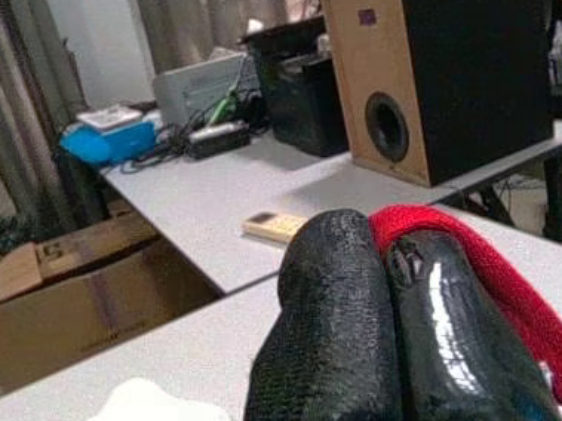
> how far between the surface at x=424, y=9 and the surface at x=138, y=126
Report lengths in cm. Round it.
77
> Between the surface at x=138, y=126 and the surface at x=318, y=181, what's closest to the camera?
surface at x=318, y=181
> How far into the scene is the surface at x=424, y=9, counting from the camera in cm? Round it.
79
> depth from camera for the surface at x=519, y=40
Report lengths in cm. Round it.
86
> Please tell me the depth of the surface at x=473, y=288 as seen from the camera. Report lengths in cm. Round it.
7
